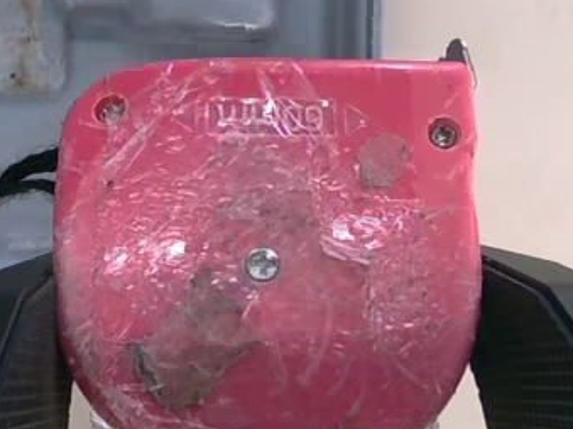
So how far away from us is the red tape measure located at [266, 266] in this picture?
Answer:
3 in
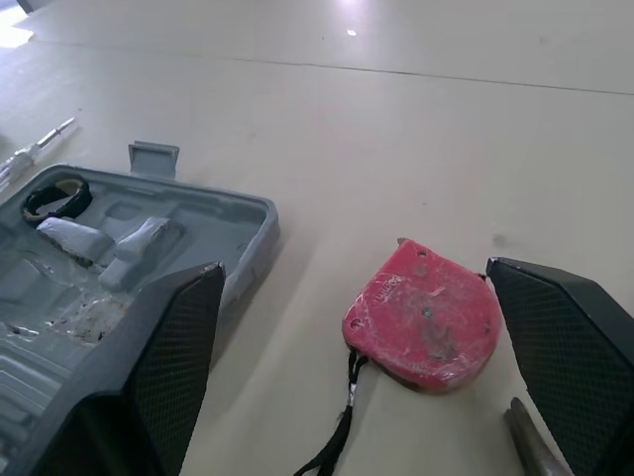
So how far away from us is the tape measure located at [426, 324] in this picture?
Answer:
6 in
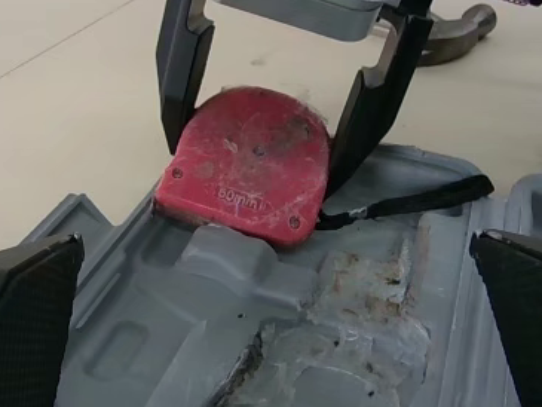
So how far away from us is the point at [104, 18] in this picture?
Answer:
16 in
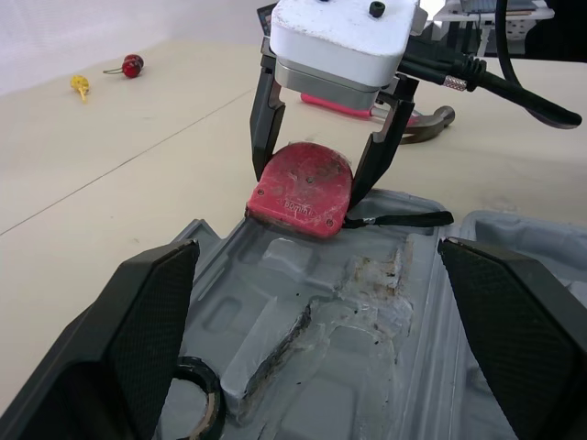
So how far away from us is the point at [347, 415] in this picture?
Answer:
5 in
